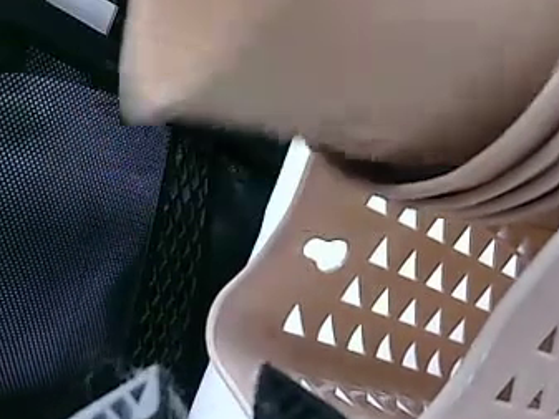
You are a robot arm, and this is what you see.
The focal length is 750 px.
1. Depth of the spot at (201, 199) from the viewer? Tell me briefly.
Depth: 700 millimeters.
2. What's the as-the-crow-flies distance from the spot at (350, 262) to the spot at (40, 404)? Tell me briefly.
My estimate is 473 millimeters.
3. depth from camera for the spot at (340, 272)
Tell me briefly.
Approximately 243 millimeters.
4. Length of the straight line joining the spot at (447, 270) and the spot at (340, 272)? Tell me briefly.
I get 45 millimeters.
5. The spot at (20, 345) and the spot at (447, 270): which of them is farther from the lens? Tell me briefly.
That would be the spot at (20, 345).
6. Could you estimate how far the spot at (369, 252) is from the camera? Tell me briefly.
That's 244 millimeters.
